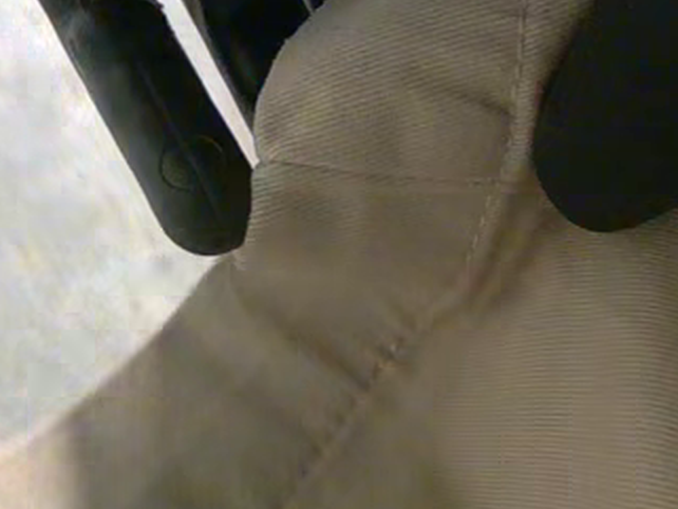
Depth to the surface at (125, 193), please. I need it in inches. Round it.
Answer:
26 inches
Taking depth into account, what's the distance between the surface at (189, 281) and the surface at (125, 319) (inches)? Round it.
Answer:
2 inches
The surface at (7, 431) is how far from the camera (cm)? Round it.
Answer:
62 centimetres
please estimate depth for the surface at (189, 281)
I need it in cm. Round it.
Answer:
66 centimetres
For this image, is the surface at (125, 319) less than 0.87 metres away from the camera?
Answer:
yes
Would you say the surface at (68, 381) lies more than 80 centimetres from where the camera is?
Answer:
no
